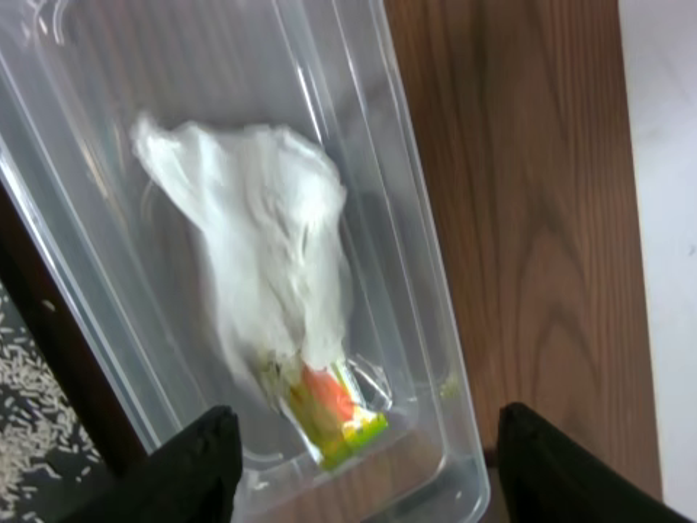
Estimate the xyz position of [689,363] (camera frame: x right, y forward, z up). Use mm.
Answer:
(295, 396, -89)

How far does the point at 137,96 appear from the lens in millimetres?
237

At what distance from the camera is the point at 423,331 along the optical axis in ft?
1.076

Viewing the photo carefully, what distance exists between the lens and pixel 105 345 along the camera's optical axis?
25.9 cm

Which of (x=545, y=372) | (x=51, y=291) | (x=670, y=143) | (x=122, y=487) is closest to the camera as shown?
(x=122, y=487)

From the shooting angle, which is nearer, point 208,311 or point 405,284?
point 208,311

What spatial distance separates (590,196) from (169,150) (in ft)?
0.977

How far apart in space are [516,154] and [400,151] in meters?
0.090

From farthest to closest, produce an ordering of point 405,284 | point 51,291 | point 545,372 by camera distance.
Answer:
point 545,372
point 405,284
point 51,291

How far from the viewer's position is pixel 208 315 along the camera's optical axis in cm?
27.4

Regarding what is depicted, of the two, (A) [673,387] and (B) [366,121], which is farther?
(A) [673,387]

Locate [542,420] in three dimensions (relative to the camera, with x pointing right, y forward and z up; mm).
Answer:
(34, 81, -28)

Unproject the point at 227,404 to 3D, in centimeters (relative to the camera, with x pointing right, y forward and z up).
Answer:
(-7.4, 29.0, -8.8)

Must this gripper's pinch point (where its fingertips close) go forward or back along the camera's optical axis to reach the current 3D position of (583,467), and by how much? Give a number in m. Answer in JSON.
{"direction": "back", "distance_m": 0.030}

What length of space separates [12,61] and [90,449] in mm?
204

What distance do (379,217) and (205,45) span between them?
13.6 cm

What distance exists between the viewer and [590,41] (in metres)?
0.324

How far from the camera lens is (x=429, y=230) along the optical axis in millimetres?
312

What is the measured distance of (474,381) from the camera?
1.164ft

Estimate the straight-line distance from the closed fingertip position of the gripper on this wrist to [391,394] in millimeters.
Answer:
244

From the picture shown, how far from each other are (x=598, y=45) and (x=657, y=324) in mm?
247

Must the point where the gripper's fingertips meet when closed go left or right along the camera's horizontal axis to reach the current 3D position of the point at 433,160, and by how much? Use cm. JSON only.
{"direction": "right", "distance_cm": 5.3}

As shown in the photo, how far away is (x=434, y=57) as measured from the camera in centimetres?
28.7

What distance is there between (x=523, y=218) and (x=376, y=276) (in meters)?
0.119

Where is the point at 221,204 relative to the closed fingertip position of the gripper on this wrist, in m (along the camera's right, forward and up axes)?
(-0.067, 0.150, 0.063)

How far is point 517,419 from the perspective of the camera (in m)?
0.084
